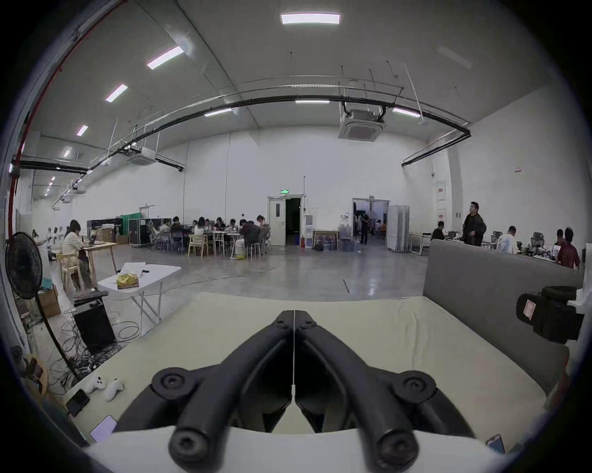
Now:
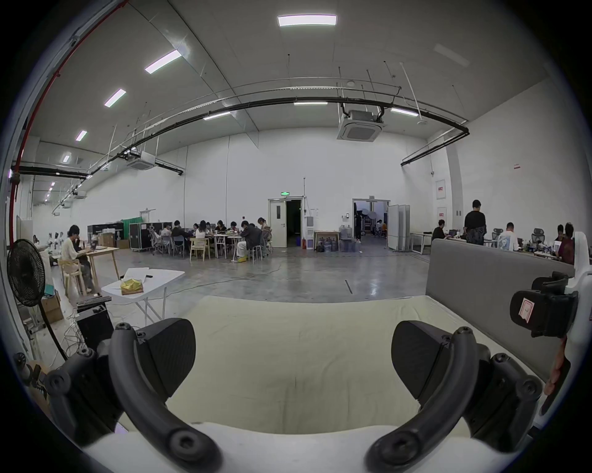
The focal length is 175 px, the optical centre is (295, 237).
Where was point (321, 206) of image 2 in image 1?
[321, 205]
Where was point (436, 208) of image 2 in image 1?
[436, 209]
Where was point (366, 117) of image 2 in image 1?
[368, 116]
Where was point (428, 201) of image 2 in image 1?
[428, 203]
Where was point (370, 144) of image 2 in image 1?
[371, 144]
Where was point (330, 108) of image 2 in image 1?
[331, 107]
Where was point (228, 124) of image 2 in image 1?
[229, 121]
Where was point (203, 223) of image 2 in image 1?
[202, 219]
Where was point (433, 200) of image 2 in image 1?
[434, 201]
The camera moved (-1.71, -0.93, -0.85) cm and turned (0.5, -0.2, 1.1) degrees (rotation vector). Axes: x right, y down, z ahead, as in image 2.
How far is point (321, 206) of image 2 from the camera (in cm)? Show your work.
In image 1: (321, 205)
Lens distortion: small
Corrected for the turn = (321, 205) rotated by (-0.5, 0.2, -1.1) degrees = (321, 206)
Disparity in x = 321 - 321 = 0 px, too small to triangulate
Depth by eye: about 720.1 cm
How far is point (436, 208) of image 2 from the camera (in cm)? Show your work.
In image 1: (436, 209)
Lens distortion: too large to triangulate
Depth by eye: about 649.4 cm
